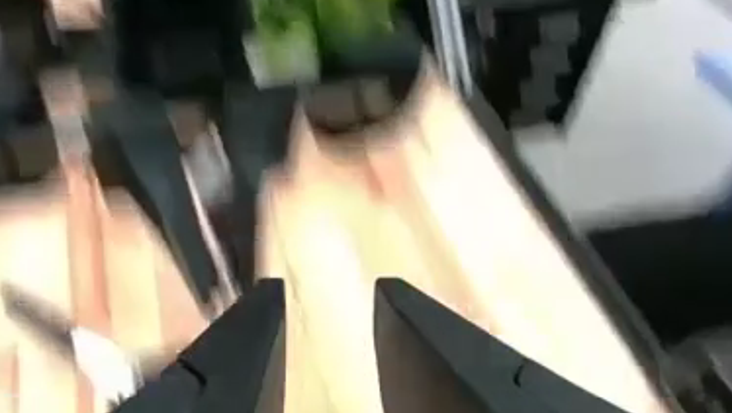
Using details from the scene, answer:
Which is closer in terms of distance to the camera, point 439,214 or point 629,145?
point 439,214

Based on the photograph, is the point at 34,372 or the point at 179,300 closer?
the point at 34,372

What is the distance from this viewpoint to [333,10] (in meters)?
0.450

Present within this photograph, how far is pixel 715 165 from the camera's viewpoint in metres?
1.696

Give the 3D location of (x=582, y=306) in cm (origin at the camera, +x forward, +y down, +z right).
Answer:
(42.6, 6.3, 13.5)

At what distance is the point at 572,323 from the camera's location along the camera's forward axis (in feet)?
1.365

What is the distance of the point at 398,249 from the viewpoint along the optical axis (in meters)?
0.445

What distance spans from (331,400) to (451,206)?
176 mm

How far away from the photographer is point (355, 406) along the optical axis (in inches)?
14.38

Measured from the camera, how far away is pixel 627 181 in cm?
163.1

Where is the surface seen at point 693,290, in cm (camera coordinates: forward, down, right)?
(62.9, 7.7, 29.7)

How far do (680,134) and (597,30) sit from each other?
1.211 meters

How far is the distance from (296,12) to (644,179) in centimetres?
139.3

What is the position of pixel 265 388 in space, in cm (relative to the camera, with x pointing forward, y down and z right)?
(7.3, 2.1, -1.2)

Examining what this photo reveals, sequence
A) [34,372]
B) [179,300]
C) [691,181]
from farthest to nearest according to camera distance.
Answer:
[691,181], [179,300], [34,372]

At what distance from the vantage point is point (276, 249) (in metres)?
0.435

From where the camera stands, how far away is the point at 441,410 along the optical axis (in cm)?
8.0

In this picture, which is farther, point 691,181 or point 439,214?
point 691,181

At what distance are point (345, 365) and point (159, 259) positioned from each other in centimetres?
14.6

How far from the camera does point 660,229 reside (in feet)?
2.228

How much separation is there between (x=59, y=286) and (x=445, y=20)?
0.390 m

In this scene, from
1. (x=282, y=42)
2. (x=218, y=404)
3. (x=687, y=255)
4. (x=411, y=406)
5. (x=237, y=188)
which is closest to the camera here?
(x=218, y=404)

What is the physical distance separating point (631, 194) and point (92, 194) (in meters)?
1.412
